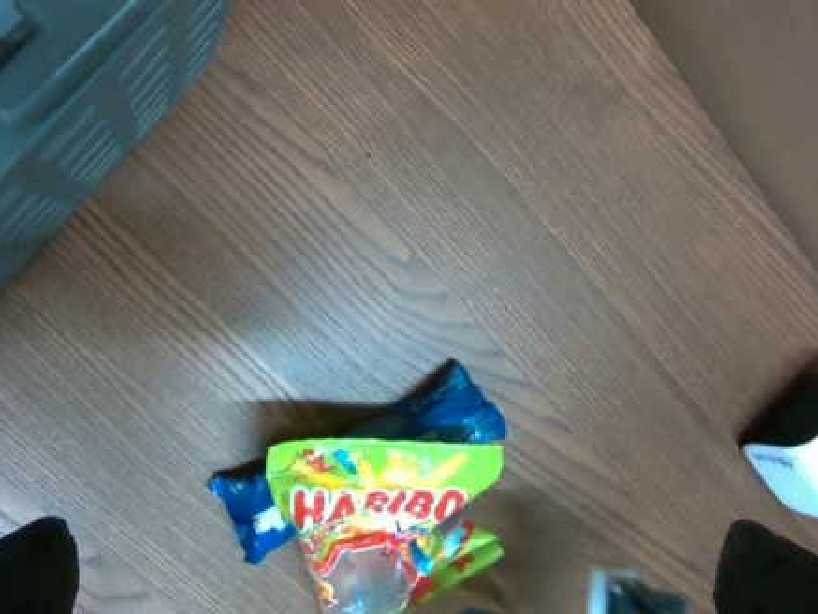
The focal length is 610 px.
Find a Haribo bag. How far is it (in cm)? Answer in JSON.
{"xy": [371, 495], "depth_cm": 37.7}
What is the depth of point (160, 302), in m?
0.38
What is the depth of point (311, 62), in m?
0.39
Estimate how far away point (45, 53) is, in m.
0.15
